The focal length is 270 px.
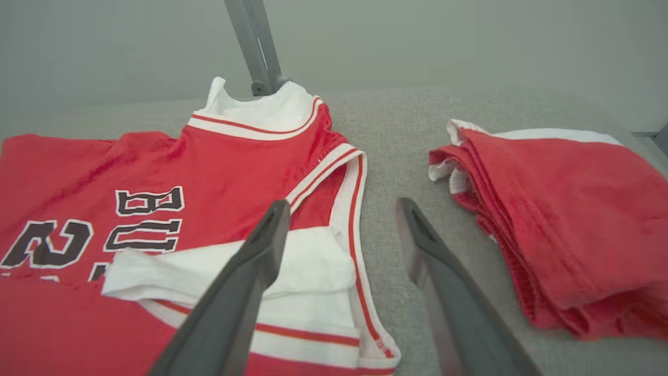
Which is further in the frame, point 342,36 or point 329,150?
point 342,36

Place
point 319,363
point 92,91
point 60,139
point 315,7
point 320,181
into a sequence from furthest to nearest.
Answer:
1. point 92,91
2. point 315,7
3. point 60,139
4. point 320,181
5. point 319,363

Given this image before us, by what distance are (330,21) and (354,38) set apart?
5.2 cm

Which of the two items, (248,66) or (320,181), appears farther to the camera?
(248,66)

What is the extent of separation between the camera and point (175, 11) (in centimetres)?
47.7

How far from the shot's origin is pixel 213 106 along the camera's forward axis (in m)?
0.28

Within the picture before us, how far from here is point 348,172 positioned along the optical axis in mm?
218

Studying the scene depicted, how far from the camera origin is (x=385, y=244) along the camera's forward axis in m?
0.18

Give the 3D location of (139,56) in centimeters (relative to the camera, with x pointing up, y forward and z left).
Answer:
(27.7, 54.9, 41.0)

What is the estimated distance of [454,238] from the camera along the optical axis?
18.2 cm

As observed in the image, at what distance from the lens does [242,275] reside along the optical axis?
2.92 inches

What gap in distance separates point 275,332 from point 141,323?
0.258ft

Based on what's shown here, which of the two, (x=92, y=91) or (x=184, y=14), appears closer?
(x=184, y=14)

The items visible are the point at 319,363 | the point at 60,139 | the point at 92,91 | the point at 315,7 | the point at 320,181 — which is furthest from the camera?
the point at 92,91

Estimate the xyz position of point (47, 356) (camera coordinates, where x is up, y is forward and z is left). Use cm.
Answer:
(-9.4, 14.0, 16.0)

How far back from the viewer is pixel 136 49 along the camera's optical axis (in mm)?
535

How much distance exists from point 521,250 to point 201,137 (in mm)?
264

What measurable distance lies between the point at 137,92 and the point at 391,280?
73.3 centimetres

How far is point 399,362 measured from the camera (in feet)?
0.46

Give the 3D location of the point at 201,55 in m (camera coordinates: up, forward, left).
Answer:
(0.273, 0.543, 0.273)

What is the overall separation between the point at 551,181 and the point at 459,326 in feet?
0.47

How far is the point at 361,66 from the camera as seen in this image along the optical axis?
548mm

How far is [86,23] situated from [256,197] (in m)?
0.61
